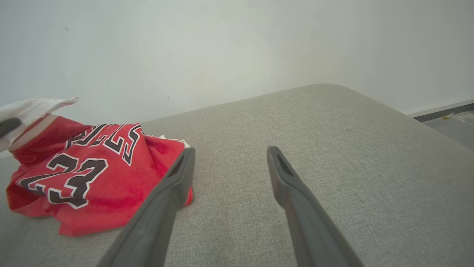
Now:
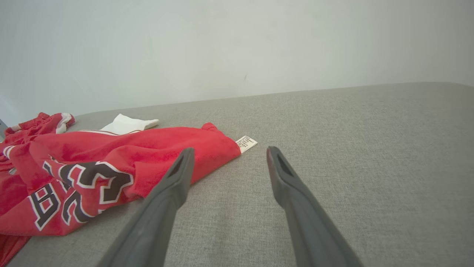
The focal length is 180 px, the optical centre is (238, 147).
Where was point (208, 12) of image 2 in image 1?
[118, 45]
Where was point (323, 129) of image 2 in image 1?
[216, 136]
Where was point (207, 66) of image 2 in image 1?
[127, 92]
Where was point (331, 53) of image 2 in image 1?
[235, 72]
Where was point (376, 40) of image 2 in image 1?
[266, 58]
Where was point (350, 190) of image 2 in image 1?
[224, 178]
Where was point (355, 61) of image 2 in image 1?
[256, 76]
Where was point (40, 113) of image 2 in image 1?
out of view
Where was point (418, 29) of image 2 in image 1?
[295, 47]
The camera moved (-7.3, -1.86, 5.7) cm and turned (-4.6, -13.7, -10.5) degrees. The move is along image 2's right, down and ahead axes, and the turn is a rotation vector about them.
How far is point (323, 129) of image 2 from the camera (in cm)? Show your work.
In image 1: (216, 136)
Lens distortion: small
With the camera's turn undone = (216, 136) rotated by (4.6, 13.7, 10.5) degrees = (263, 121)
Parallax in x = 263 − 323 = -60 px
Pixels from centre = 263 − 238 = 25 px
Depth = (focal length × move right − pixels from centre × move ahead) ÷ parallax = (180 × (-7.3) − 25 × 5.7) ÷ (-60) = (-1314 − 142.5) ÷ (-60) = -1456.5 ÷ (-60) = 24.3 cm
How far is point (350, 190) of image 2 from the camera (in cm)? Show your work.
In image 1: (224, 178)
Lens distortion: small
With the camera's turn undone = (224, 178) rotated by (4.6, 13.7, 10.5) degrees = (263, 164)
Parallax in x = 263 − 350 = -87 px
Pixels from centre = 263 − 238 = 25 px
Depth = (focal length × move right − pixels from centre × move ahead) ÷ parallax = (180 × (-7.3) − 25 × 5.7) ÷ (-87) = (-1314 − 142.5) ÷ (-87) = -1456.5 ÷ (-87) = 16.7 cm
